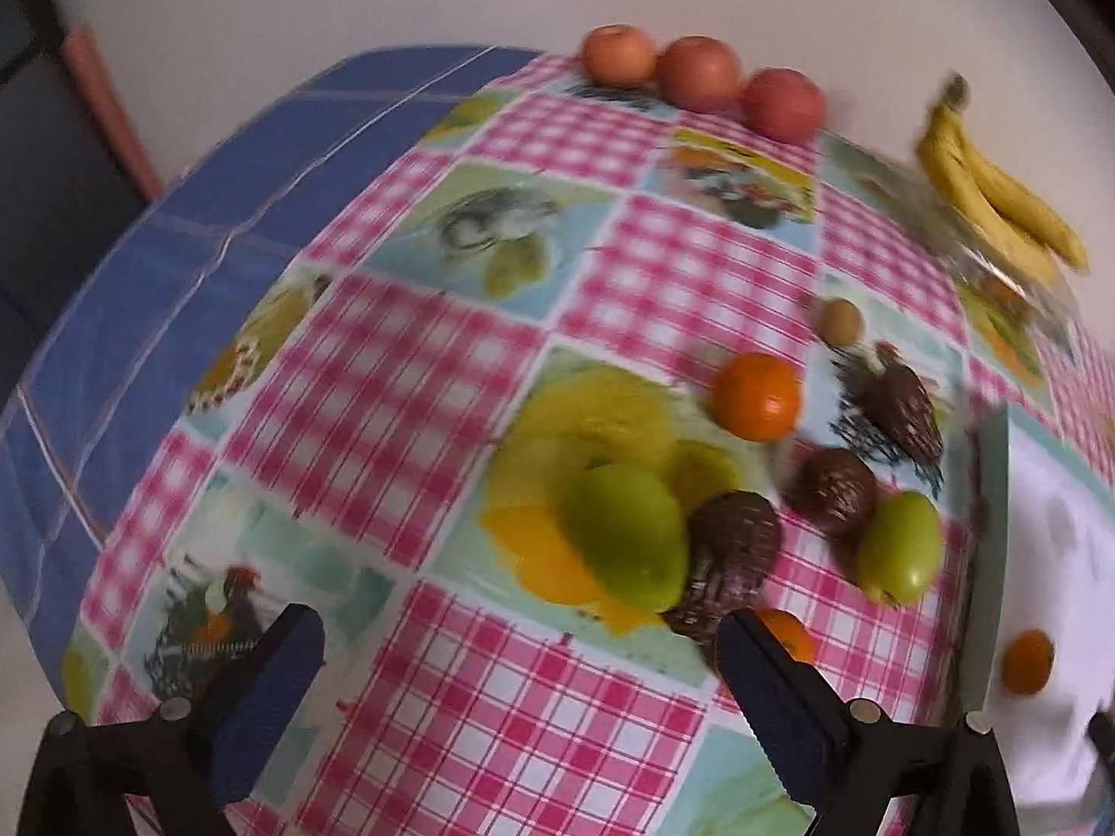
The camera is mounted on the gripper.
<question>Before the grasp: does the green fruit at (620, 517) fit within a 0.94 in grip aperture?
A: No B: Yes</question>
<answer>A</answer>
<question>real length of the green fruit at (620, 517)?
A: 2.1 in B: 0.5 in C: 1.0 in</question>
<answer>A</answer>
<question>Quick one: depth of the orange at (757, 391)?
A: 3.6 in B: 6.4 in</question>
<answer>B</answer>
